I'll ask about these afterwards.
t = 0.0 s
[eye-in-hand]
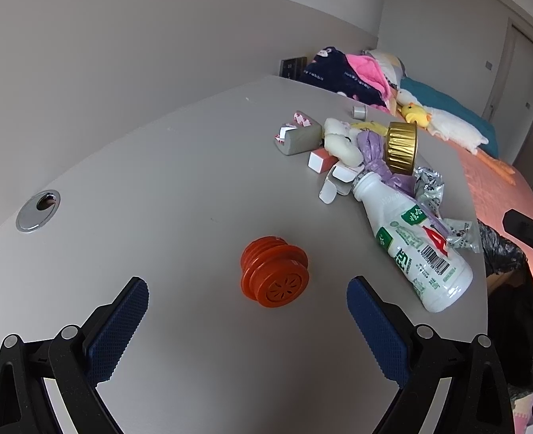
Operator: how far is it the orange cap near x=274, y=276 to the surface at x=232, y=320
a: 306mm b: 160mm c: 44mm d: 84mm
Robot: c
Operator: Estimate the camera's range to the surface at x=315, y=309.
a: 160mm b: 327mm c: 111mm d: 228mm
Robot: a
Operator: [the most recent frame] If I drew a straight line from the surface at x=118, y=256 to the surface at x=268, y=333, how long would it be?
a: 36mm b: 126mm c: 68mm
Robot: b
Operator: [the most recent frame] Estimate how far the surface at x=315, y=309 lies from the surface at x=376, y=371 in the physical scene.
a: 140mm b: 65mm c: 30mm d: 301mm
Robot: b
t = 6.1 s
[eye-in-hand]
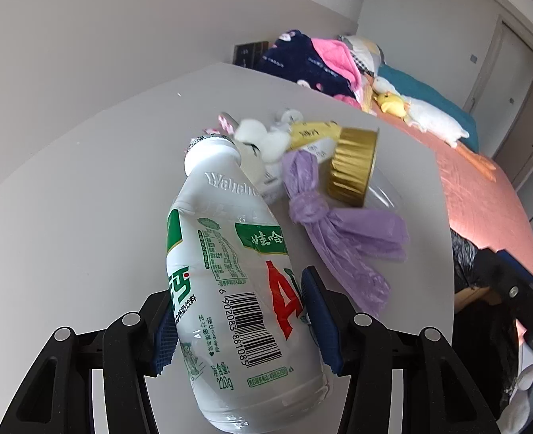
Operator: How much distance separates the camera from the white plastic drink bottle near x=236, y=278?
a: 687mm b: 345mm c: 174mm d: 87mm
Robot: d
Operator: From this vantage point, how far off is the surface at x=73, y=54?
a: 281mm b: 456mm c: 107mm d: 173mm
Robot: d
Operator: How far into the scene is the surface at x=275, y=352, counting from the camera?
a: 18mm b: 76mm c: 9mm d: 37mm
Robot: b
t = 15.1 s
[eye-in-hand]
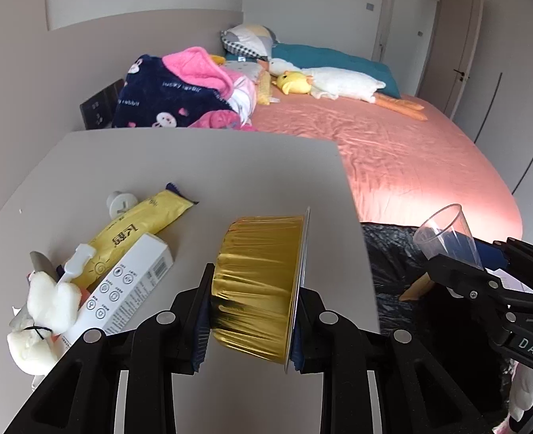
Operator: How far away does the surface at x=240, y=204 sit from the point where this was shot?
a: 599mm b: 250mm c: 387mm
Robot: b
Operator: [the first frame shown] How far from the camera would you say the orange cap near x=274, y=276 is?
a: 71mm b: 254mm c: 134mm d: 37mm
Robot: c
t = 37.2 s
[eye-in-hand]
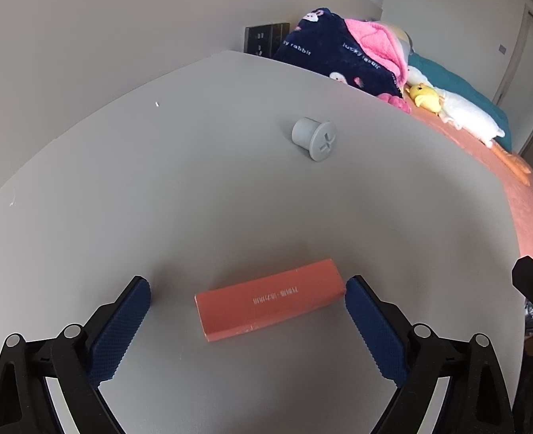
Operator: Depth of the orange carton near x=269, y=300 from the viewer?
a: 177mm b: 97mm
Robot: b
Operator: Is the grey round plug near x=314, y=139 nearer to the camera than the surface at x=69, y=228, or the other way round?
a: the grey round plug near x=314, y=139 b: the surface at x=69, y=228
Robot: b
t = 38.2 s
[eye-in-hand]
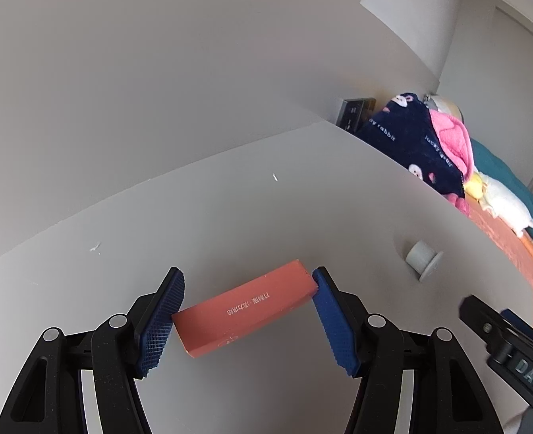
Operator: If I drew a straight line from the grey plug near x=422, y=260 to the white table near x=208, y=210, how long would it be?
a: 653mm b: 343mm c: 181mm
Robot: c
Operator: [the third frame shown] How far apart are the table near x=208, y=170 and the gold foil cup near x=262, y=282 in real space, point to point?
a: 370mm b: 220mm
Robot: b
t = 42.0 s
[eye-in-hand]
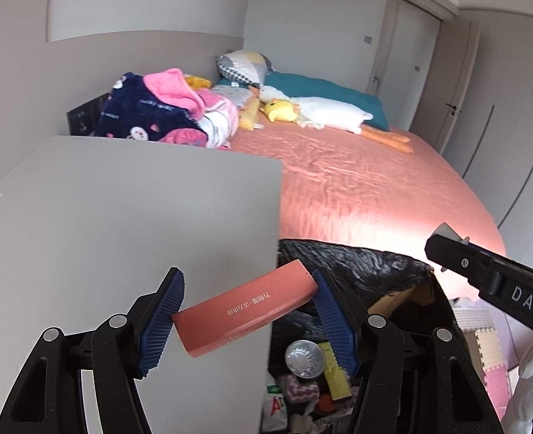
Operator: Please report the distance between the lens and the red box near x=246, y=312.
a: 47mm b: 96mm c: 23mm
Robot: b
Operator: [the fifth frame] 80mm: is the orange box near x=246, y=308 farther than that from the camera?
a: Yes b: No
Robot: a
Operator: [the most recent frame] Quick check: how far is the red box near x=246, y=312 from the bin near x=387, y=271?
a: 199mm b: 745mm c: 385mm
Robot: c
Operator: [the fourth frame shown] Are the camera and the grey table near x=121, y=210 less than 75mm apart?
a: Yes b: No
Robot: b
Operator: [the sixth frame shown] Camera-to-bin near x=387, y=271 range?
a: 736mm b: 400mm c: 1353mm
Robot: b
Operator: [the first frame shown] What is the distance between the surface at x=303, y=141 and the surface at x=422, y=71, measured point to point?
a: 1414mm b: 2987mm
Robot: b
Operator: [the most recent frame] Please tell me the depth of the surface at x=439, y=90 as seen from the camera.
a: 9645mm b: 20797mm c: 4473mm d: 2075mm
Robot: d
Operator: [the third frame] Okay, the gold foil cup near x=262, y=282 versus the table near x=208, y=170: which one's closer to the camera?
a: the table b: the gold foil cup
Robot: b
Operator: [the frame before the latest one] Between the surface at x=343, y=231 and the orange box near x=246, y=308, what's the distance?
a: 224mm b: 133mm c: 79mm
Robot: b
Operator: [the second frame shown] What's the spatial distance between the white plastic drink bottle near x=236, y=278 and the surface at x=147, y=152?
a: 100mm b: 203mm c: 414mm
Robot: b
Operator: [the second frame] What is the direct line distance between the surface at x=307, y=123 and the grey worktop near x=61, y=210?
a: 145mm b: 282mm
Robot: b
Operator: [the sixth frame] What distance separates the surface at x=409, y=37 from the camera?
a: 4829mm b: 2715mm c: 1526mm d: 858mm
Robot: b
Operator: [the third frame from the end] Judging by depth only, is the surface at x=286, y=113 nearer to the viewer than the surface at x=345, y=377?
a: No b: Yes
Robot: a
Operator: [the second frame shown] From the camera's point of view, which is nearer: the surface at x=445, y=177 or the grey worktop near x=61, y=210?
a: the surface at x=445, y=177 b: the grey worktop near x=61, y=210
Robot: b
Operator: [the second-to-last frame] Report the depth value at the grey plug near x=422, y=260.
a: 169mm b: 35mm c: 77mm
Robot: a
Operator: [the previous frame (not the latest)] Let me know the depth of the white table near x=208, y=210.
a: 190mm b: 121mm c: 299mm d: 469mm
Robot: a
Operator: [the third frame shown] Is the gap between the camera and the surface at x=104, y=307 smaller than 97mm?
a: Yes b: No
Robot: b
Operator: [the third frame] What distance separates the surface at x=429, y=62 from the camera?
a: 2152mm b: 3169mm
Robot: a
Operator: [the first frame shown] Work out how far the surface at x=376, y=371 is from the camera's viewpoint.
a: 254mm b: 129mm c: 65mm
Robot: b
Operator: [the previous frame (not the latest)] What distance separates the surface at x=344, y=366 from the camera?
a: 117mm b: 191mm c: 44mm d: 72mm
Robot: d
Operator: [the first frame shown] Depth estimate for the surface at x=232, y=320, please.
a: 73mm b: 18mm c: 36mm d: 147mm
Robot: d
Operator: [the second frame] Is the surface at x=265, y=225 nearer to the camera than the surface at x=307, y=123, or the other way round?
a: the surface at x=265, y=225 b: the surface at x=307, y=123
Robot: a
